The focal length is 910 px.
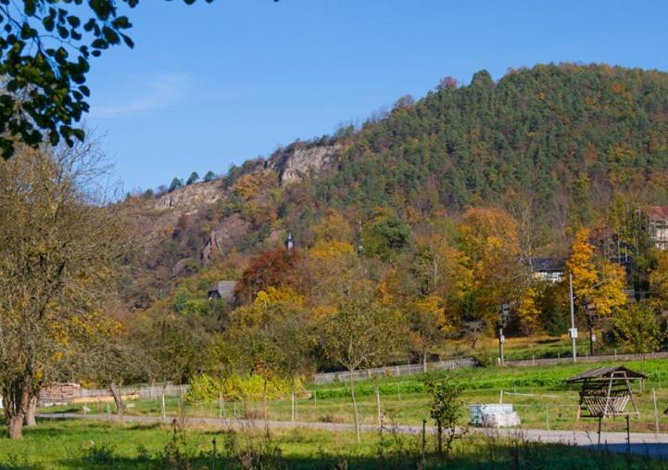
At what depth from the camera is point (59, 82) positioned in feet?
20.6

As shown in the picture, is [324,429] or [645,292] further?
[645,292]

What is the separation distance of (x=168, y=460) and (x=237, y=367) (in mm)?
29674

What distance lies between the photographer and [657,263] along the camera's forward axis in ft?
237

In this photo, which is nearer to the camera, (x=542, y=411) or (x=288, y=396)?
(x=542, y=411)

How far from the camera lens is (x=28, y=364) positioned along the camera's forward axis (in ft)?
82.2

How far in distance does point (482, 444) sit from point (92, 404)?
170 ft

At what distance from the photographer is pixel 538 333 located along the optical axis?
7411 centimetres

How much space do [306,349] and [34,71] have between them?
44282 mm

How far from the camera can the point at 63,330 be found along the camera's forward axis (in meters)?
26.1

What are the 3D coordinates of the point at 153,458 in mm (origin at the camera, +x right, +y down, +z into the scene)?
(-3160, 3904, 16089)

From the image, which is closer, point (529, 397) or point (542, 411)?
point (542, 411)

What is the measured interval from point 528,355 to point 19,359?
4438 centimetres

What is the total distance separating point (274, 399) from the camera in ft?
137

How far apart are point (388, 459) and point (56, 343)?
1687 cm

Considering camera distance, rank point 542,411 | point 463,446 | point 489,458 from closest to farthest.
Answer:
point 489,458 → point 463,446 → point 542,411

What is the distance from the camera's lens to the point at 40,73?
6.20 m

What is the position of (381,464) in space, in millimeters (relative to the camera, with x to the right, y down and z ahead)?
(497, 2408, 9622)

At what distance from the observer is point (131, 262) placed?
29.5 meters

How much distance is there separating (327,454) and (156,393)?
45.3 m

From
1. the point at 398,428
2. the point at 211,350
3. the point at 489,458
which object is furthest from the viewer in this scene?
the point at 211,350

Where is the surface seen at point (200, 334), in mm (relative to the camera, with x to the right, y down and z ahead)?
(-6639, 4930, 45591)

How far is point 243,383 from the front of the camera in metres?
37.0
